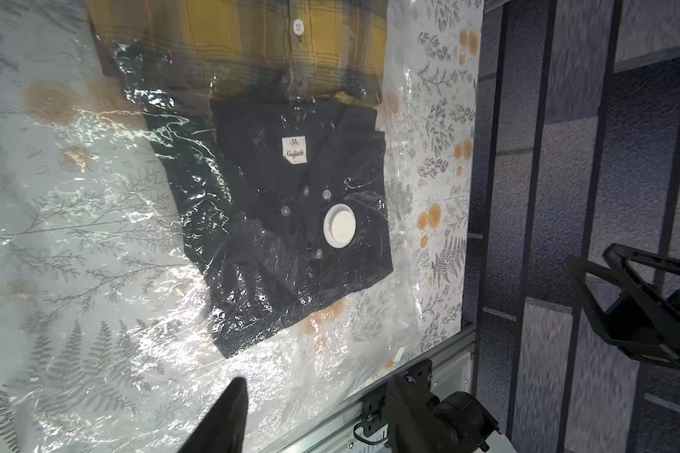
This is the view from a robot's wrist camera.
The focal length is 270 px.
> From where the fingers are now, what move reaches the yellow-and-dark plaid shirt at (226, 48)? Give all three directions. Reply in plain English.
Getting the fingertips onto the yellow-and-dark plaid shirt requires moving 7.4 centimetres to the left, 11.9 centimetres up and 21.0 centimetres forward.
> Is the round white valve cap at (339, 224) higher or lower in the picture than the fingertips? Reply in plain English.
The round white valve cap at (339, 224) is higher in the picture.
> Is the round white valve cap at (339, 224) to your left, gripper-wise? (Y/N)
N
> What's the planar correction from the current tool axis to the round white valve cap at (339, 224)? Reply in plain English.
The in-plane displacement from the gripper axis to the round white valve cap at (339, 224) amounts to 3.4 centimetres to the right and 5.1 centimetres down.
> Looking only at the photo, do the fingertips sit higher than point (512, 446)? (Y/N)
Y.
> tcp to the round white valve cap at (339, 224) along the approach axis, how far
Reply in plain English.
Counting only the direction the gripper points, the round white valve cap at (339, 224) is ahead of the jaw tips by 24.3 centimetres.
